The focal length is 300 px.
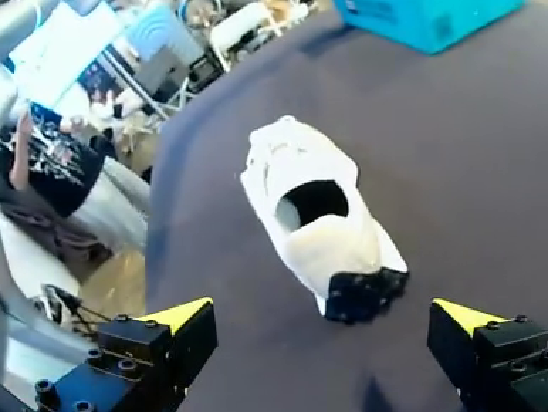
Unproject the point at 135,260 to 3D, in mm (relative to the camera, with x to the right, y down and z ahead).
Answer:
(-1103, 428, 2158)

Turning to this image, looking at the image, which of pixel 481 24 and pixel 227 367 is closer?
pixel 227 367

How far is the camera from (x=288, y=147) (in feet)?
1.071

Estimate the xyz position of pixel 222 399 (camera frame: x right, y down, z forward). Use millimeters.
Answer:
(-69, 222, 291)

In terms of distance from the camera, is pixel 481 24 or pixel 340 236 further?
pixel 481 24

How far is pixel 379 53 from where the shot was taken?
0.493 metres

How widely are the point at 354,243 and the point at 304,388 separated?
16.0 cm

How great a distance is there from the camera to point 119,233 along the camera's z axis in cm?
146.9

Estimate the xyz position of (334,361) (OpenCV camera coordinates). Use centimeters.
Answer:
(5.2, 14.8, 25.1)

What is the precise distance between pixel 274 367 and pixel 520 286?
9.88 inches

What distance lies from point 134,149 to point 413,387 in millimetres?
4323

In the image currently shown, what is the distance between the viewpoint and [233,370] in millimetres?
306

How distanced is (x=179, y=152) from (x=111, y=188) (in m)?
0.909

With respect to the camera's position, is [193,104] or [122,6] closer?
[193,104]

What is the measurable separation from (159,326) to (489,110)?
402mm

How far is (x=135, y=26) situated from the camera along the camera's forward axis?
8.199 feet

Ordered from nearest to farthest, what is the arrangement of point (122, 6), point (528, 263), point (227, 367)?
1. point (528, 263)
2. point (227, 367)
3. point (122, 6)

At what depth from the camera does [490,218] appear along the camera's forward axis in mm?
233

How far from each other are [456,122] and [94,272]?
313.5cm

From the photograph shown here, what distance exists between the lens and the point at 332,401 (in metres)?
0.229

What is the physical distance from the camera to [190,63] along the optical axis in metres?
2.919

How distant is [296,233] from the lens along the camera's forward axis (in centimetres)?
20.3

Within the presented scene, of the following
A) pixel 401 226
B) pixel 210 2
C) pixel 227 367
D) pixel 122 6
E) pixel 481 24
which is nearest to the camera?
pixel 401 226
